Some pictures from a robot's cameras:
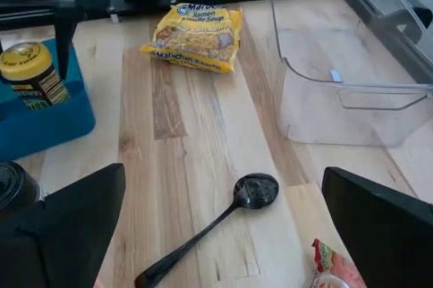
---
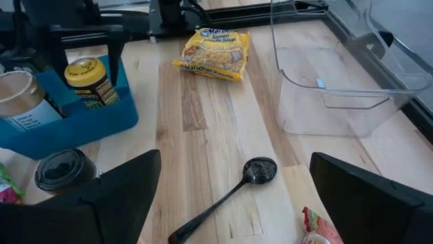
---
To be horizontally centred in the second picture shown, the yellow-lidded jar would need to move right.
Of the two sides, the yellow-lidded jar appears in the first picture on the left.
